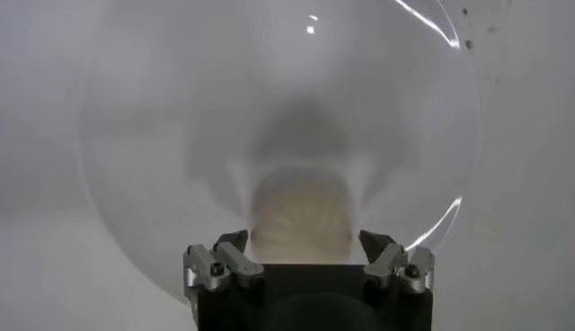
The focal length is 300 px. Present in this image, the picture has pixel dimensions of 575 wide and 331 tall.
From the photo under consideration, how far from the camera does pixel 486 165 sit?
0.273m

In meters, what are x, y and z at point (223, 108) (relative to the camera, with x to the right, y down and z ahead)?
(-0.055, -0.047, 0.239)

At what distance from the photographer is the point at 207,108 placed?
0.237 meters

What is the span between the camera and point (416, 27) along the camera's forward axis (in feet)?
0.810

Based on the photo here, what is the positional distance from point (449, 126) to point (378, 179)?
0.254 ft

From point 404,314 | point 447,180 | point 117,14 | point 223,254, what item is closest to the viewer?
point 404,314

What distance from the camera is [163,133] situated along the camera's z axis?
0.233 meters

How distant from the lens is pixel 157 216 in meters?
0.232

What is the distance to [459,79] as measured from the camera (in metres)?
0.251

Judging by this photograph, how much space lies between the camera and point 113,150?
0.737 ft

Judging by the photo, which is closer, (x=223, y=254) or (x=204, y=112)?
(x=223, y=254)

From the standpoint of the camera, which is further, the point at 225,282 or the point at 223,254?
the point at 223,254

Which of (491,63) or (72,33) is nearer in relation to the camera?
(72,33)

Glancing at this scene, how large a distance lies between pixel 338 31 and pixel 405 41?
59 mm

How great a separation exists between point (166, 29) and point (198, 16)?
2.6 cm

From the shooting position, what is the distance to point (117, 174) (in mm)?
225

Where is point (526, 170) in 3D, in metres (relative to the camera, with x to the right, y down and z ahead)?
(0.224, 0.003, 0.276)

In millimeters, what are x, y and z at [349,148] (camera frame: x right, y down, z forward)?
(50, -16, 256)

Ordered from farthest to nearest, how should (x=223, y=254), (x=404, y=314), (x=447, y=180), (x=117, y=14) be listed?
1. (x=447, y=180)
2. (x=117, y=14)
3. (x=223, y=254)
4. (x=404, y=314)

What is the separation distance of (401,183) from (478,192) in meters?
0.079

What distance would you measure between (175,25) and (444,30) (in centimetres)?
22.1

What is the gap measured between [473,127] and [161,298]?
304 millimetres

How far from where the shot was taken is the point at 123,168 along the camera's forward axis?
22.7 cm
